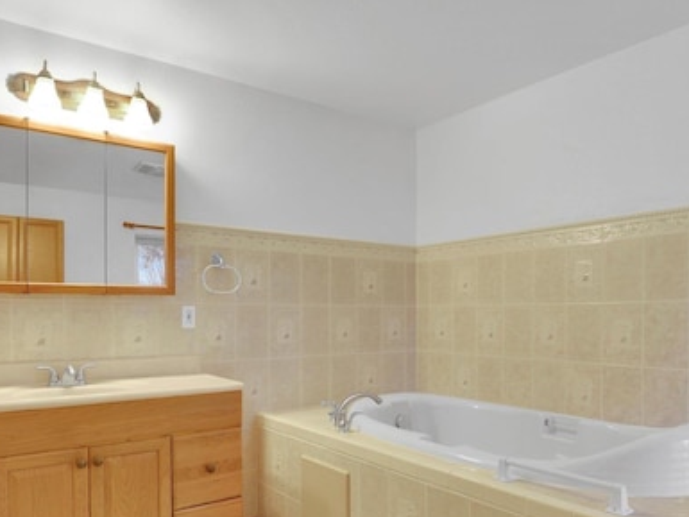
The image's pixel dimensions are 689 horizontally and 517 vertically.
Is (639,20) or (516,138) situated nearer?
(639,20)

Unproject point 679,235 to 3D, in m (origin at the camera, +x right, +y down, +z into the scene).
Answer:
(1.40, -0.09, 2.23)

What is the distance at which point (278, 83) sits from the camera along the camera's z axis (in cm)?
296

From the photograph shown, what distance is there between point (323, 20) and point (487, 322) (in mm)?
1736

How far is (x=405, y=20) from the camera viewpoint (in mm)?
2331

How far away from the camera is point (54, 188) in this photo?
7.90ft

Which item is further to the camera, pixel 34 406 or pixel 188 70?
pixel 188 70

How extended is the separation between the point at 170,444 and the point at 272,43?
1749 mm

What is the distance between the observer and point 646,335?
7.51ft

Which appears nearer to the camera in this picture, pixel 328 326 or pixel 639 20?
pixel 639 20

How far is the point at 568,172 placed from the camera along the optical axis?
2.70m

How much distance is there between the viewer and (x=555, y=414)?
2.54 meters

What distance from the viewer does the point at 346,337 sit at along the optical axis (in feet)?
10.5

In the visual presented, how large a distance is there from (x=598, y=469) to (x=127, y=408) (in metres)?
1.64

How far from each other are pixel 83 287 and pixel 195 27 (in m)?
1.18

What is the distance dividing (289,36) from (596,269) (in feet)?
5.68

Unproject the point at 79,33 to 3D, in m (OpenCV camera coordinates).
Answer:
(-1.11, -0.94, 2.50)

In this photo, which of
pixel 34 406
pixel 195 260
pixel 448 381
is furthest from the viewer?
pixel 448 381

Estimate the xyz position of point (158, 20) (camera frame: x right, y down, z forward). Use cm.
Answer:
(-74, -95, 237)

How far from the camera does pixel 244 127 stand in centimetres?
297

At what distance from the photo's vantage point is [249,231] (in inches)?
115

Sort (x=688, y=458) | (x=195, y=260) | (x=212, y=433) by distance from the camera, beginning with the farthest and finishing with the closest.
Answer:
(x=195, y=260)
(x=212, y=433)
(x=688, y=458)

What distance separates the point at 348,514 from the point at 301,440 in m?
0.44
